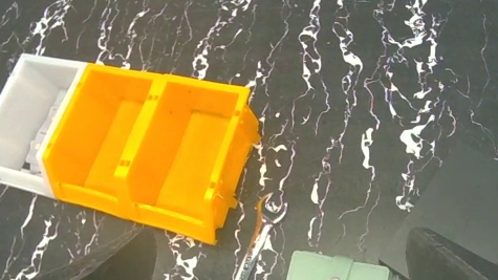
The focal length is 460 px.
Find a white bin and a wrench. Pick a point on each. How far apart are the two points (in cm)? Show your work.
White bin: pixel (39, 87), depth: about 66.9 cm
Wrench: pixel (271, 208), depth: about 55.2 cm
Difference across the image: about 38.7 cm
Depth difference = 66.9 - 55.2 = 11.7 cm
Total distance = sqrt(difference across the image^2 + depth difference^2) = sqrt(38.7^2 + 11.7^2) = 40.4 cm
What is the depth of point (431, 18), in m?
0.591
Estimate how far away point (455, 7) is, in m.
0.587
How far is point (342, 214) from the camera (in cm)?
52.7
